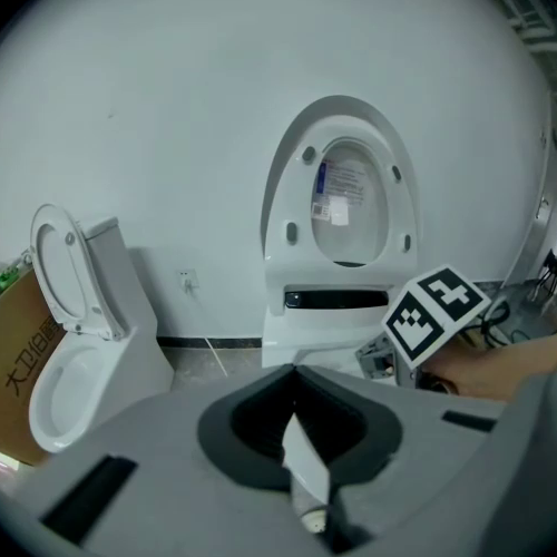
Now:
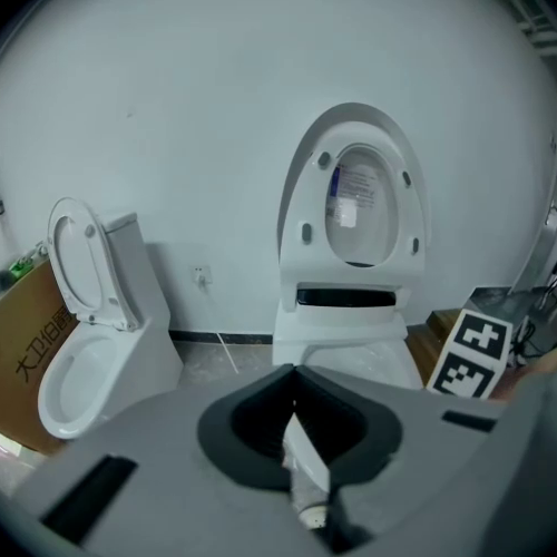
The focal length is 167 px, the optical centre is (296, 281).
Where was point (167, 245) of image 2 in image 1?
[151, 250]
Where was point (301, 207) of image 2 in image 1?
[285, 206]
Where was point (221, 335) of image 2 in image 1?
[210, 341]
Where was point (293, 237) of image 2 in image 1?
[278, 237]
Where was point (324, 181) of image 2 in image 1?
[310, 177]
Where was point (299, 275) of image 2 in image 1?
[285, 277]
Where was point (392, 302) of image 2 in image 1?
[385, 302]
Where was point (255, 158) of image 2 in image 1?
[238, 156]
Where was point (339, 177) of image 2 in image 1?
[325, 173]
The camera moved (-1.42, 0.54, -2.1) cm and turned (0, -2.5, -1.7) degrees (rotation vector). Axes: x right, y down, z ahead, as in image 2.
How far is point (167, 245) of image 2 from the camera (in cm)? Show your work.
Same point in image 1: (151, 250)
Lens distortion: too large to triangulate
Estimated depth ≈ 52.8 cm
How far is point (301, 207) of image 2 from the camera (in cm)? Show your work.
Same point in image 1: (285, 206)
Lens distortion: small
With the camera's turn undone = (285, 206) rotated by (0, 2.5, 1.7) degrees = (295, 206)
Shift in x = 295 − 301 = -6 px, too small to triangulate
Estimated depth ≈ 35.0 cm
